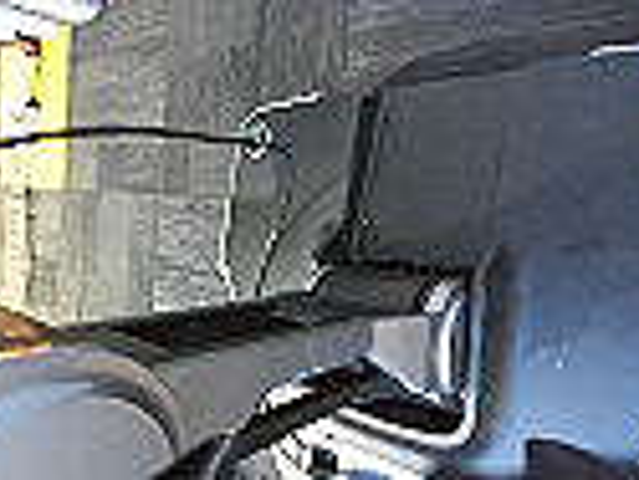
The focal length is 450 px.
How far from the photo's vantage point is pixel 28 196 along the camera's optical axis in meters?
1.805

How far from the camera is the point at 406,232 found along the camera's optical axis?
58.5 cm

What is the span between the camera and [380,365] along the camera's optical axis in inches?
15.24

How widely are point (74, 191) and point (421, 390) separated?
156.3cm

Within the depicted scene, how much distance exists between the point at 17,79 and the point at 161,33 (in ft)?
3.129

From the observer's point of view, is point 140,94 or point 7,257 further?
point 7,257

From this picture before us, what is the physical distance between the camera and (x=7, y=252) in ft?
6.285

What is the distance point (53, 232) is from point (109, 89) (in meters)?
0.618

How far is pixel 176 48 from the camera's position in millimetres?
1252

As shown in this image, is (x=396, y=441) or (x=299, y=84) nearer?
(x=396, y=441)

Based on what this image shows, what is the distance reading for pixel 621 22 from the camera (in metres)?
0.676

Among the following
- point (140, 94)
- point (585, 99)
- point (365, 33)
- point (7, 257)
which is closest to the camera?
point (585, 99)

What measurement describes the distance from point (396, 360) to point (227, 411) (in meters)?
0.177

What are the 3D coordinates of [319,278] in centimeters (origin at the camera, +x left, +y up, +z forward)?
(0.0, -4.6, 53.2)

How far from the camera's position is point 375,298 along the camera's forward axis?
47.3 centimetres

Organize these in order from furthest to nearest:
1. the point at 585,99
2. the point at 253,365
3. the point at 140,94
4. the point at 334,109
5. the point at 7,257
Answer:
1. the point at 7,257
2. the point at 140,94
3. the point at 334,109
4. the point at 585,99
5. the point at 253,365

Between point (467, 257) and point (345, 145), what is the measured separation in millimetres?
229

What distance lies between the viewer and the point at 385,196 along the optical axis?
0.614m

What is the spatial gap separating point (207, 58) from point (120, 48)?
432 mm

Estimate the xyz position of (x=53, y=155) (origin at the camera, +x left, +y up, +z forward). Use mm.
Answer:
(1020, 324, 1678)

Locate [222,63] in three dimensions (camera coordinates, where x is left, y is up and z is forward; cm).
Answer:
(25.1, 45.7, 115.0)

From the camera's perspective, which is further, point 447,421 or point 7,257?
point 7,257

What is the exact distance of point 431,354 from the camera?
1.402 feet
